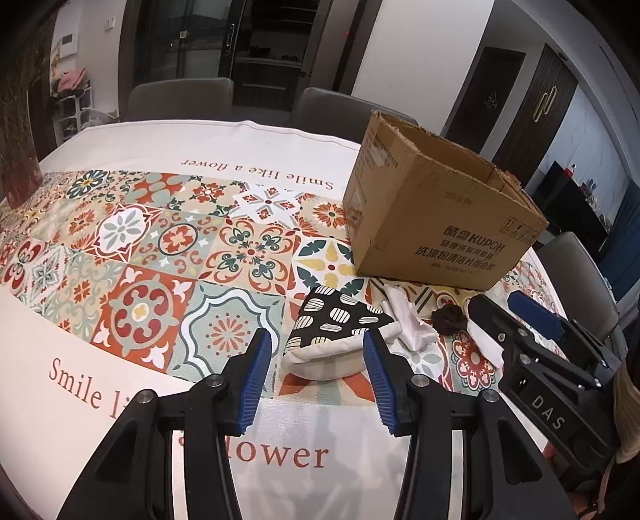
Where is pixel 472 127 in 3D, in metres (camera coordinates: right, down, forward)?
(1.953, -1.821, 2.247)

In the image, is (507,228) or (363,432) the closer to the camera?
(363,432)

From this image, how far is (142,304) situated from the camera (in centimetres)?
19.0

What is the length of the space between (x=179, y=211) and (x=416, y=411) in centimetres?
32.6

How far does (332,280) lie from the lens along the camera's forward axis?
0.264 m

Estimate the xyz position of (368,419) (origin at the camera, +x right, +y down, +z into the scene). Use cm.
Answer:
(4.3, 12.4, 17.7)

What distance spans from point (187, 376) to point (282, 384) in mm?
78

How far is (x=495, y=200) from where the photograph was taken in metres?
0.185

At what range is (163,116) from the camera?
19.75 inches

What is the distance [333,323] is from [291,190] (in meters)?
0.239

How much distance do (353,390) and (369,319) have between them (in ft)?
0.209

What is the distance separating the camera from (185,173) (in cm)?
33.5

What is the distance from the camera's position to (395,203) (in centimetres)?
19.7

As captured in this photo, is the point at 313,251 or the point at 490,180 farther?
the point at 490,180

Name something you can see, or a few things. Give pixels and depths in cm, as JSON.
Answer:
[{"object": "dark scrunchie", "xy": [447, 317], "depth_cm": 25.1}, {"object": "black-and-cream patterned cloth pouch", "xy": [336, 338], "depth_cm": 16.4}, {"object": "patterned tablecloth", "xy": [159, 260], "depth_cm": 22.5}, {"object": "crumpled white cloth", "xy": [407, 320], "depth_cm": 23.5}]

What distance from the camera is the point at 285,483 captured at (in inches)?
5.17

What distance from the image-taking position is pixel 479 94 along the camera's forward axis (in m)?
2.028

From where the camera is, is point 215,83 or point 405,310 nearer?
point 405,310
